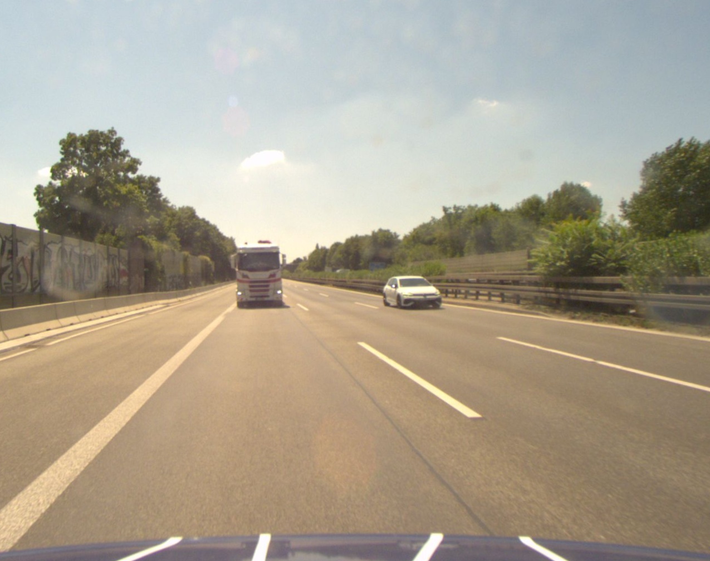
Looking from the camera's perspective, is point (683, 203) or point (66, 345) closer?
point (66, 345)

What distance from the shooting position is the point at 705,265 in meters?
13.1

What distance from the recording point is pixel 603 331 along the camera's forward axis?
1511cm

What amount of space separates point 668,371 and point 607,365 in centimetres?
84

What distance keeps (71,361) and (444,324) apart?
1203 cm

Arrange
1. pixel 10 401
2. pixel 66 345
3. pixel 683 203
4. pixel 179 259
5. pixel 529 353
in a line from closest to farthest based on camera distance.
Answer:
pixel 10 401 → pixel 529 353 → pixel 66 345 → pixel 179 259 → pixel 683 203

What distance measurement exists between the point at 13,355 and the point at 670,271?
15836mm

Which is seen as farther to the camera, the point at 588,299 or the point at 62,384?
the point at 588,299

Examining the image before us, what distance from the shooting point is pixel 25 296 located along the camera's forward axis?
1491 centimetres

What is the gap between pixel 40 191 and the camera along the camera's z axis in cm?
3305

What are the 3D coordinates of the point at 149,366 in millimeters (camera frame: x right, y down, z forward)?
(-4037, 1662, 9195)

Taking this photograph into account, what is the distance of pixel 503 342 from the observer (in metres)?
12.9

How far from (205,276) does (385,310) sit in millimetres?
50811

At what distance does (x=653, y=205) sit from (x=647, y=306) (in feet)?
150

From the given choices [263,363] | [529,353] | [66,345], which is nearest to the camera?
[263,363]

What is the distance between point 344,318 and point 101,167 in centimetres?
2399

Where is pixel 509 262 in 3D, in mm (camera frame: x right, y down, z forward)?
(17809, -2185, 66682)

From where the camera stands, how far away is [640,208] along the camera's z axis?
5822cm

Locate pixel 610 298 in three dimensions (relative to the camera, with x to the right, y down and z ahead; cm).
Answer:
(717, 52, 1656)

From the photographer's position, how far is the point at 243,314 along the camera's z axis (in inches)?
875

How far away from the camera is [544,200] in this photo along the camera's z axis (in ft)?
273

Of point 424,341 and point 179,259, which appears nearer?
point 424,341

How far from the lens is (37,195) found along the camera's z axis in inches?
1311
